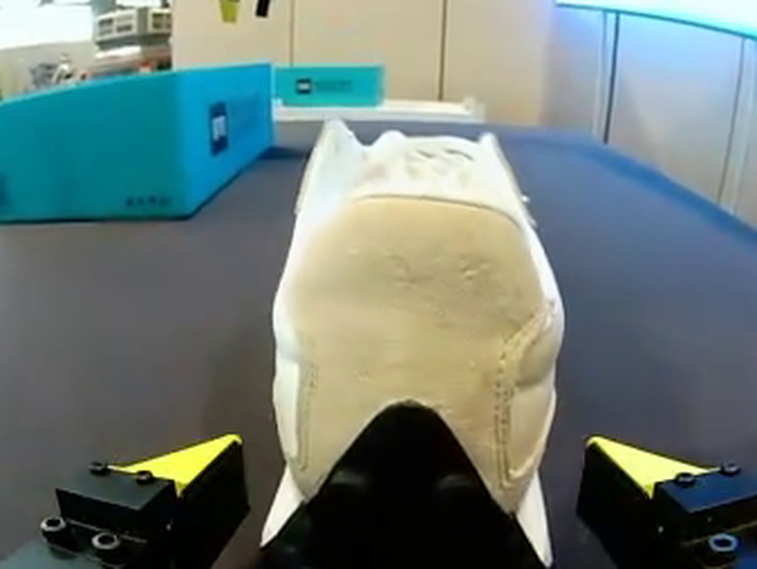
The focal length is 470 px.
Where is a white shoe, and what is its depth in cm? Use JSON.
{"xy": [417, 294], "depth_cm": 8.6}
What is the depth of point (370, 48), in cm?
216.1
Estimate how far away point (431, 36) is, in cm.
208.6
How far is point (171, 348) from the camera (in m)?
0.231
